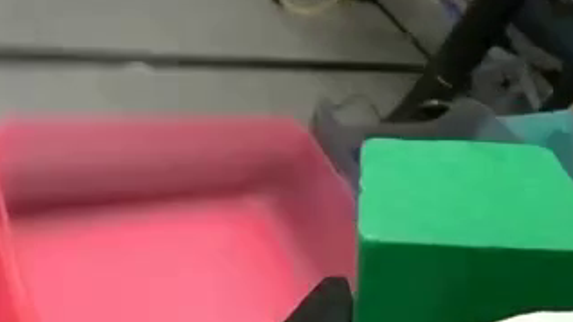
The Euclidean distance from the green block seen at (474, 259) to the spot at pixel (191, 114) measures 175.5 centimetres.
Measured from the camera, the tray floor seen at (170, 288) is 32.0 centimetres away.
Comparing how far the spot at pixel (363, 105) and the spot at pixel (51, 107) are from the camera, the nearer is the spot at pixel (51, 107).
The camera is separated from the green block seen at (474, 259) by 7.0 centimetres.
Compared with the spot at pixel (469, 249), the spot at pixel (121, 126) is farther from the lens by 23.6 centimetres.
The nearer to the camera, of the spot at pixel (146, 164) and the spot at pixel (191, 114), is the spot at pixel (146, 164).
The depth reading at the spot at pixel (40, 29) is 177.9 centimetres.
